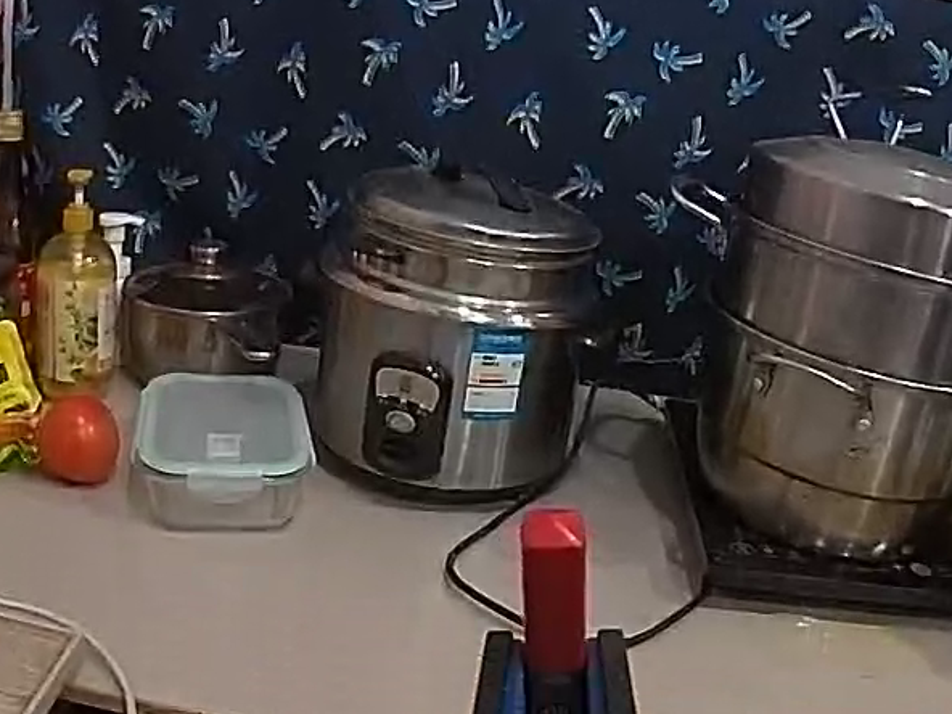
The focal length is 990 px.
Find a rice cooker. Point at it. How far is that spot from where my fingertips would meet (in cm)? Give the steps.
Where the fingertips would meet: at (552, 657), depth ≈ 13.1 cm
Rice cooker: at (457, 356), depth ≈ 81.1 cm
Forward = object depth − fingertip depth = 81.1 − 13.1 = 68.0 cm
Right of the fingertips ≈ -7.9 cm
Down from the fingertips ≈ -7.1 cm
Straight-line distance = √(forward² + right² + down²) = √(68.0² + (-7.9)² + (-7.1)²) = 68.8 cm
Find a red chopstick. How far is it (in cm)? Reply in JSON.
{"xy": [557, 557], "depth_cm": 10.7}
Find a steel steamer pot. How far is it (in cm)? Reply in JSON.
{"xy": [875, 340], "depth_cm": 72.8}
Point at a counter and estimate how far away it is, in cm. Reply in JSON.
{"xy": [312, 613], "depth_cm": 69.6}
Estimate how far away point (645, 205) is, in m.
1.071
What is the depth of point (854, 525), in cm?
79.1
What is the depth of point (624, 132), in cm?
103.0
